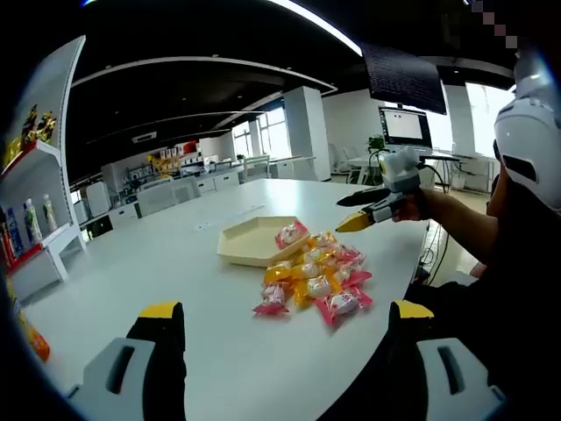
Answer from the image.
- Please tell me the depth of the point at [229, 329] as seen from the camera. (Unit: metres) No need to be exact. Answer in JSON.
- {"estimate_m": 0.2}
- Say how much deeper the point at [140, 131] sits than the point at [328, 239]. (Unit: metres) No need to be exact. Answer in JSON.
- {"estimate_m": 3.7}
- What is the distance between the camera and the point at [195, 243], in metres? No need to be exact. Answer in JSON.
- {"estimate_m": 0.5}
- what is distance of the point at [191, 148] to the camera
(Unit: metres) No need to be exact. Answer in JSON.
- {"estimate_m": 5.8}
